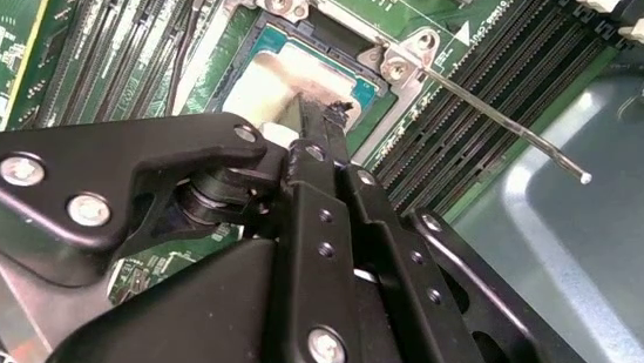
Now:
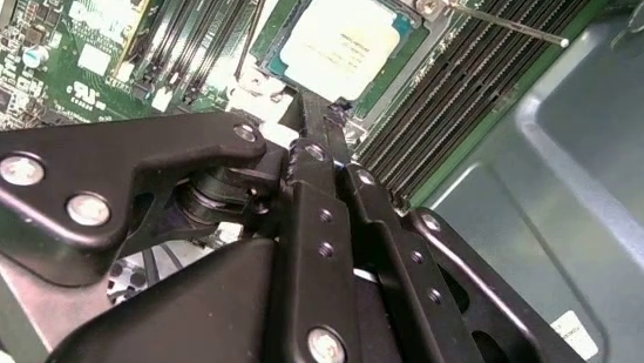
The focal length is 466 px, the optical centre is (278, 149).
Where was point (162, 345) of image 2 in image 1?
on the gripper
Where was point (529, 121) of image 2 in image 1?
[517, 194]
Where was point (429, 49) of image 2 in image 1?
[399, 117]
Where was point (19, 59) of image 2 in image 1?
out of view
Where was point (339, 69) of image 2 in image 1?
hidden
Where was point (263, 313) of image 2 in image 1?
on the gripper
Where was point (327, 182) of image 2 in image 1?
on the gripper
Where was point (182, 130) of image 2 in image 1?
on the gripper
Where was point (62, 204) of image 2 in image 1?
on the gripper
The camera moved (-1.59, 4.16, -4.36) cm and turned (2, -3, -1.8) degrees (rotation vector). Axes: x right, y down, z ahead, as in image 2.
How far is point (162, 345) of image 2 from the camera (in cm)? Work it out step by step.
Same point in image 1: it moves with the camera, so can't triangulate
Estimated depth ≈ 5.8 cm
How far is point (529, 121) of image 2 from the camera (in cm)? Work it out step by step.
Same point in image 1: (517, 194)
Lens distortion: small
Without the rotation = (517, 194) rotated by (-2, 3, 1.8) degrees = (548, 220)
Parallax in y = 220 - 121 = 99 px
Pixels from centre = 220 - 149 = 71 px
Depth = (focal length · move down - pixels from centre · move ahead) / parallax = (466 · 4.16 - 71 · (-4.36)) / 99 = (1938.56 - (-309.56)) / 99 = 2248.12 / 99 = 22.7 cm
